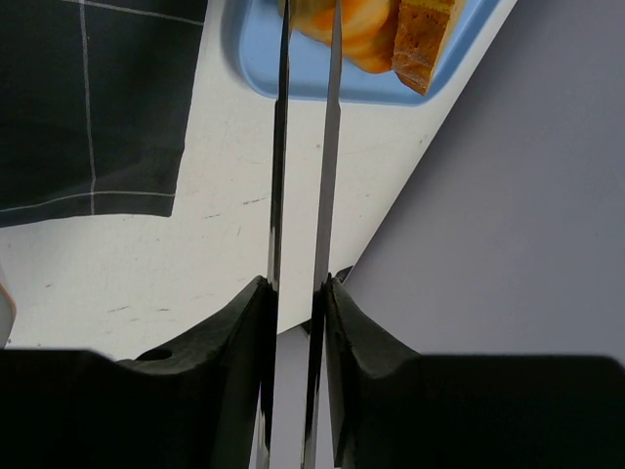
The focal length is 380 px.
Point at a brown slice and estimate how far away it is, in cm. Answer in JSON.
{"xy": [428, 21], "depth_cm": 18.3}
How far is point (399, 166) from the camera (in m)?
0.43
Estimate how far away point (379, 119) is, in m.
0.34
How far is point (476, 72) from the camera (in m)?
0.41
